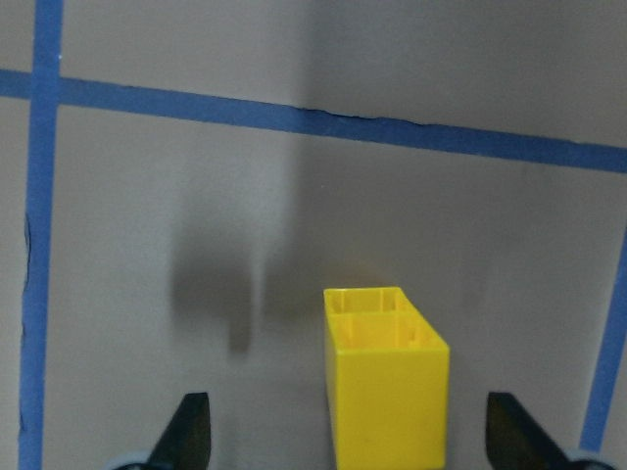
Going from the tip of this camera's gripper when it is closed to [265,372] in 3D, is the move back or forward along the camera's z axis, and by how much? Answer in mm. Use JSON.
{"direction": "forward", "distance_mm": 29}

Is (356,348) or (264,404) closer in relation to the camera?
(356,348)

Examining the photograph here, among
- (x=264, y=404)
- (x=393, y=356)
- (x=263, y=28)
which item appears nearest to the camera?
(x=393, y=356)

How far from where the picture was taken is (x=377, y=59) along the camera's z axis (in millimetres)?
173

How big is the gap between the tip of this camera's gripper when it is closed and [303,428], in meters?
0.04

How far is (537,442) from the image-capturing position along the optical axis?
0.11m

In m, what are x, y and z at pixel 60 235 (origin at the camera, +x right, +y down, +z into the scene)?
(-0.100, -0.001, 0.178)

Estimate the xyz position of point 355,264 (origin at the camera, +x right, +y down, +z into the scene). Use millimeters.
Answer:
(16, 11, 184)

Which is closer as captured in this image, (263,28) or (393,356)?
(393,356)

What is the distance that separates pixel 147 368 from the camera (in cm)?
18.7

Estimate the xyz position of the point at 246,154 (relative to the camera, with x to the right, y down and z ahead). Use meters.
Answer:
(-0.027, -0.032, 0.176)

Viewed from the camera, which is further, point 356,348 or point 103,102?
point 103,102

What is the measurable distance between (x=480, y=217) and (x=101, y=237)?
0.495 feet

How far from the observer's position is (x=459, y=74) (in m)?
0.17

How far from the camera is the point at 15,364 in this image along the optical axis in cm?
18.5

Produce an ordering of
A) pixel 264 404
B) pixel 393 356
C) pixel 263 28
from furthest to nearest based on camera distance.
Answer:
1. pixel 264 404
2. pixel 263 28
3. pixel 393 356

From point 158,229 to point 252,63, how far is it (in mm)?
74

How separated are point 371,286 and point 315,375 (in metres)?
0.04

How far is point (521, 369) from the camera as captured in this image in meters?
0.19

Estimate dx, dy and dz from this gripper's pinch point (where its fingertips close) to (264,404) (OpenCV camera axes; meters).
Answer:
(-0.034, 0.013, 0.031)

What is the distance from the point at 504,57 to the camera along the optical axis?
0.17 metres

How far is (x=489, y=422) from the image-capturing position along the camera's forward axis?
144 millimetres

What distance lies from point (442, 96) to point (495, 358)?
0.11 metres

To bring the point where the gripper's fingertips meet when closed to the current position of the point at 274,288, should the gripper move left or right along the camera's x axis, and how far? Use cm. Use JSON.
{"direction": "left", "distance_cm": 2.9}

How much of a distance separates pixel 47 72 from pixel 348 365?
153mm

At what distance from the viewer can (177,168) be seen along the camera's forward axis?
176 millimetres

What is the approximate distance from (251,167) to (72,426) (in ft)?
0.43
